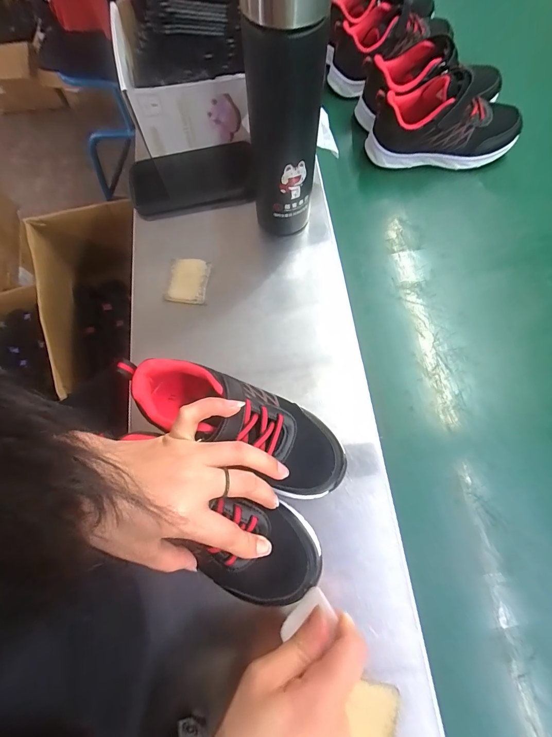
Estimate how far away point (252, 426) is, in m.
0.26
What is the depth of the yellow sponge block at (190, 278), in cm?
38.7
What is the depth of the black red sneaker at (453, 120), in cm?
44.1
